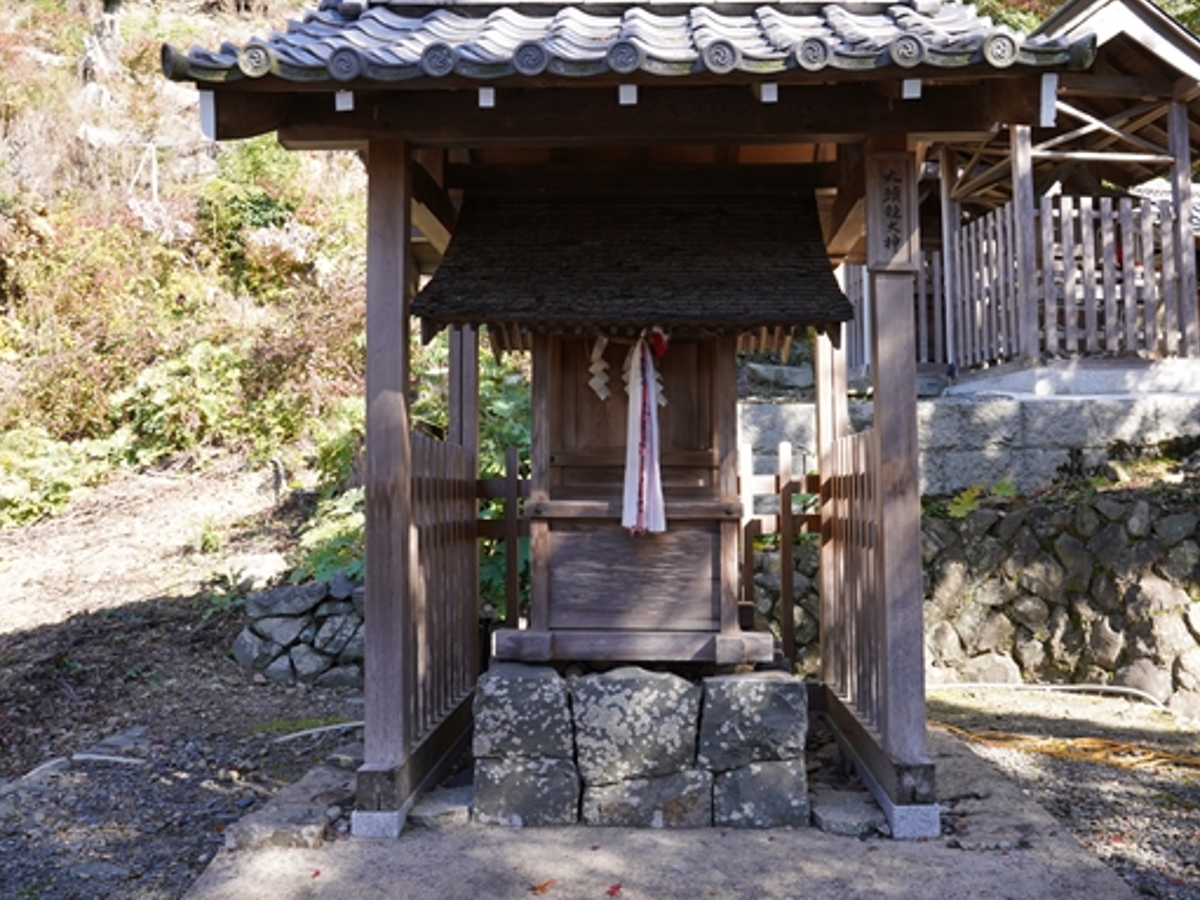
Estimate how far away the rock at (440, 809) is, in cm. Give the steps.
Edge pixels: (407, 814), (471, 808)
Real span ~ 29.9 cm
Apparent span = sqrt((471 - 407)**2 + (814 - 808)**2) = 64 px
Focal length ~ 1060 px
Depth = focal length * real span / apparent span = 1060 * 29.9 / 64 = 495.2 cm
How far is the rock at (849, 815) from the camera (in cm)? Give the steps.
Edge pixels: (810, 810), (884, 815)
Real span ~ 34.8 cm
Apparent span = sqrt((884 - 810)**2 + (815 - 810)**2) = 74 px
Depth = focal length * real span / apparent span = 1060 * 34.8 / 74 = 498.5 cm
